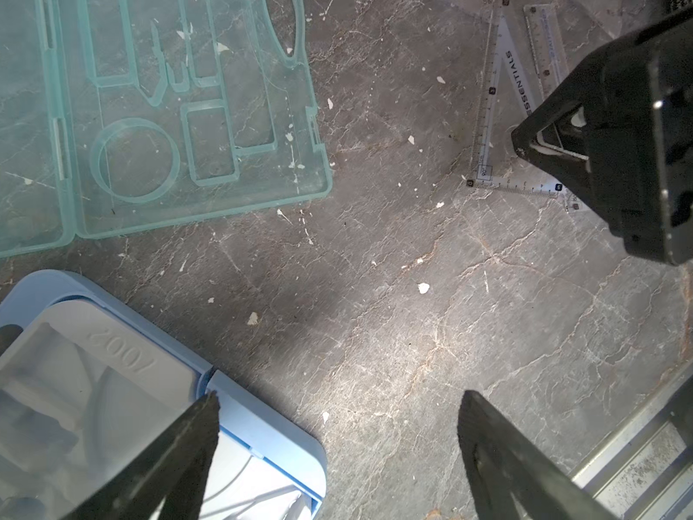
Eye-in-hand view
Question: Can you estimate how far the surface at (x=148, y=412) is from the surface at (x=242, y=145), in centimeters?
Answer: About 15.4 centimeters.

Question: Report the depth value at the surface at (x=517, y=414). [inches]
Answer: About 8.0 inches.

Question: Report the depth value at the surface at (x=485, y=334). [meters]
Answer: About 0.204 meters.

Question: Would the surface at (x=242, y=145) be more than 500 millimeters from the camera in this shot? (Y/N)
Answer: N.

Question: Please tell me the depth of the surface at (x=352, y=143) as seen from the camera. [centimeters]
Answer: About 20.0 centimeters.

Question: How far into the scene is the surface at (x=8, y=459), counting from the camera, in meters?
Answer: About 0.139 meters.

